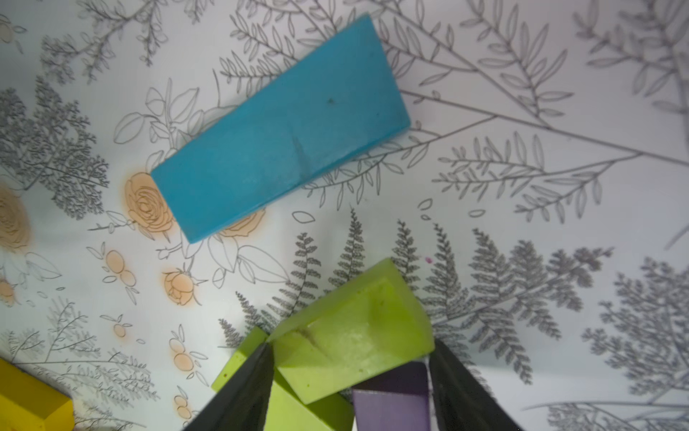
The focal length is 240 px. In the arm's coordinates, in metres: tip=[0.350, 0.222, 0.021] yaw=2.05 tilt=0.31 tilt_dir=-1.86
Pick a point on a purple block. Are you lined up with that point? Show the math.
Purple block: pixel (391, 398)
Where the gripper would land: (349, 355)
Error right in the image: about 0.016 m
Error up in the image: about -0.010 m
Image right, in the arm's axes = (cos(yaw), sin(yaw)) = (cos(2.05), sin(2.05)) = (-0.461, 0.887)
Image up, in the arm's axes = (-sin(yaw), cos(yaw)) = (-0.887, -0.461)
Move = error right * image right + error up * image up = 0.016 * (-0.461, 0.887) + (-0.010) * (-0.887, -0.461) = (0.001, 0.019) m
Goal = tip + move = (0.350, 0.222) + (0.001, 0.019) = (0.351, 0.241) m
Distance to move = sqrt(0.001^2 + 0.019^2) = 0.019 m
Lined up (within 0.02 m)? 0.019 < 0.02, so yes
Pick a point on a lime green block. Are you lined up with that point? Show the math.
Lime green block: pixel (364, 329)
Where the gripper would land: (349, 355)
Error right in the image: about 0.007 m
Error up in the image: about 0.018 m
Image right, in the arm's axes = (cos(yaw), sin(yaw)) = (cos(2.05), sin(2.05)) = (-0.461, 0.887)
Image up, in the arm's axes = (-sin(yaw), cos(yaw)) = (-0.887, -0.461)
Move = error right * image right + error up * image up = 0.007 * (-0.461, 0.887) + 0.018 * (-0.887, -0.461) = (-0.019, -0.002) m
Goal = tip + move = (0.350, 0.222) + (-0.019, -0.002) = (0.331, 0.220) m
Distance to move = sqrt((-0.019)^2 + (-0.002)^2) = 0.019 m
Lined up (within 0.02 m)? 0.019 < 0.02, so yes
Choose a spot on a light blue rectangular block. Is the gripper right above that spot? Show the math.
Light blue rectangular block: pixel (328, 110)
Where the gripper would land: (349, 355)
Error right in the image: about -0.005 m
Error up in the image: about 0.084 m
Image right, in the arm's axes = (cos(yaw), sin(yaw)) = (cos(2.05), sin(2.05)) = (-0.461, 0.887)
Image up, in the arm's axes = (-sin(yaw), cos(yaw)) = (-0.887, -0.461)
Move = error right * image right + error up * image up = -0.005 * (-0.461, 0.887) + 0.084 * (-0.887, -0.461) = (-0.072, -0.043) m
Goal = tip + move = (0.350, 0.222) + (-0.072, -0.043) = (0.278, 0.179) m
Distance to move = sqrt((-0.072)^2 + (-0.043)^2) = 0.084 m
Lined up (within 0.02 m)? 0.084 >= 0.02, so no
